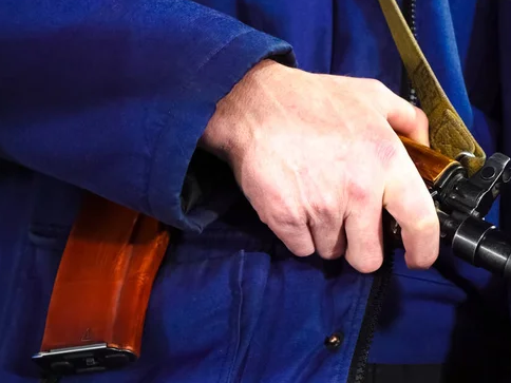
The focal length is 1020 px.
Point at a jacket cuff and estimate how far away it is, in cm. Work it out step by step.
Location: (186, 133)
Opposite edges: (169, 224), (249, 30)
Size in pixels = √((249 − 169)² + (224 − 30)²) = 210 px
Physical size ≈ 12.5 cm
Distance = focal length × physical size ÷ size in pixels = 1020 × 12.5 ÷ 210 = 60.7 cm
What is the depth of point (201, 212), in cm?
65.2
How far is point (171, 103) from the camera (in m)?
0.601
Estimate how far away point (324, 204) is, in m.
0.630
